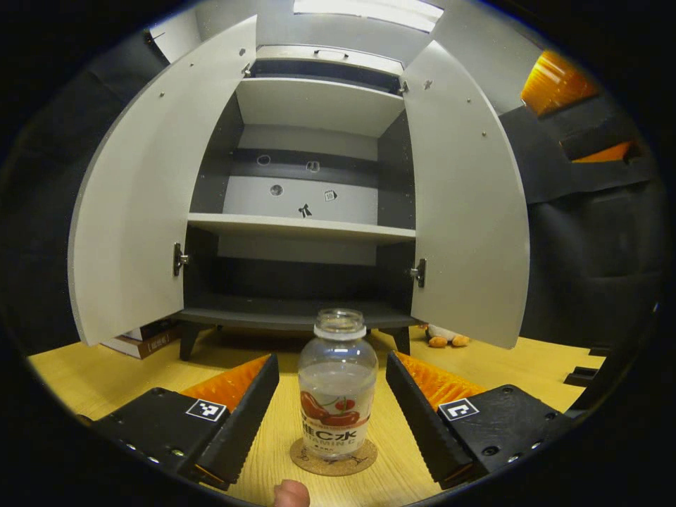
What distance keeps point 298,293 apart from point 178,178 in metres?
0.464

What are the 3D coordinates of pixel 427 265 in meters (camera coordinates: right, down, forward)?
(0.169, 0.024, 0.400)

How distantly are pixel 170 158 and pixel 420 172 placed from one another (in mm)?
458

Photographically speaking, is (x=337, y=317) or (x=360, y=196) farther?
(x=360, y=196)

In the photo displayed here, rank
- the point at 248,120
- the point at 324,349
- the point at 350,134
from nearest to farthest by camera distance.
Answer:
the point at 324,349 → the point at 248,120 → the point at 350,134

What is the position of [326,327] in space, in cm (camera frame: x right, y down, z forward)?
(-0.8, 5.8, 14.7)

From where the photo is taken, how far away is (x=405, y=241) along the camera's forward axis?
48.7 centimetres

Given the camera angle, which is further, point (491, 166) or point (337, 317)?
point (491, 166)

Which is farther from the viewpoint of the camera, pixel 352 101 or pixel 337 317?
pixel 352 101

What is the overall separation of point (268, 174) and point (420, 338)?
28.71 inches

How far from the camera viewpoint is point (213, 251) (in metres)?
0.516

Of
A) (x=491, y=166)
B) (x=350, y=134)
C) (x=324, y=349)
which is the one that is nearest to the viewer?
(x=324, y=349)

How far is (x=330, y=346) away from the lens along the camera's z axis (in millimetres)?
143

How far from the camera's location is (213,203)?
0.483 meters

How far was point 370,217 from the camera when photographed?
679 mm

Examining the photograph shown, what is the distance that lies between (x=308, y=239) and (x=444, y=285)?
0.361 m

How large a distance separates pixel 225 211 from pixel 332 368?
1.974 feet

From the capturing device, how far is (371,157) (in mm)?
685

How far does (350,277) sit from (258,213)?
341 millimetres

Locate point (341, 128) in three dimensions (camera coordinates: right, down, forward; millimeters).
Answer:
(13, -471, 641)

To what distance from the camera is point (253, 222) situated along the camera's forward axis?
35.9 cm

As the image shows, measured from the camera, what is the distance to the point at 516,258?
211 millimetres

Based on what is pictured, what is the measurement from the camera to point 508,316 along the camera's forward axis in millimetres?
213
